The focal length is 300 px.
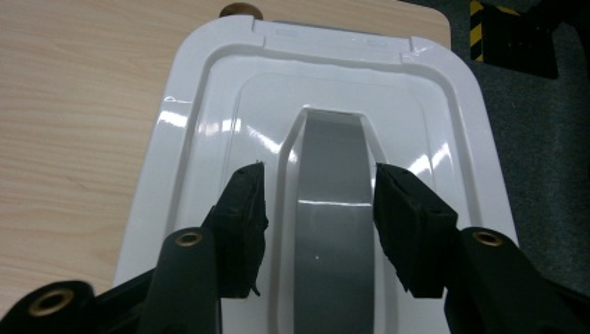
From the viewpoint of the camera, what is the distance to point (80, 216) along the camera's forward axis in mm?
247

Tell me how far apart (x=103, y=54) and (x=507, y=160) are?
4.189 ft

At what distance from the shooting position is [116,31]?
321 mm

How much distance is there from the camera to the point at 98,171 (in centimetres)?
26.3

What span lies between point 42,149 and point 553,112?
1.615 m

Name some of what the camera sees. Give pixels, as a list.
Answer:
- grey handle [331,209]

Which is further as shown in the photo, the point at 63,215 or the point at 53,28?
the point at 53,28

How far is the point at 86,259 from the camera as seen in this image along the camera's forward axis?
23.7cm

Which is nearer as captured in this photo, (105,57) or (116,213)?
(116,213)

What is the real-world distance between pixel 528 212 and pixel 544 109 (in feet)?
1.576

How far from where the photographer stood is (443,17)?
0.389 m

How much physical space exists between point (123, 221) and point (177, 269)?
0.740 ft

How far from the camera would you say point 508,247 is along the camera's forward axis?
6.5 centimetres

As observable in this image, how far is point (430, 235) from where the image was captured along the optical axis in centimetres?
7.3

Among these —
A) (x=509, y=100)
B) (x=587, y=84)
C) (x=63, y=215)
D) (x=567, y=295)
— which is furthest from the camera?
(x=587, y=84)

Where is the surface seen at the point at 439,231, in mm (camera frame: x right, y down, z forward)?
(35, 16, 72)

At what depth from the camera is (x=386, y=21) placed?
1.224 feet

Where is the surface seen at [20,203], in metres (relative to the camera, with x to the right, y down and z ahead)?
(-0.226, 0.031, 0.247)
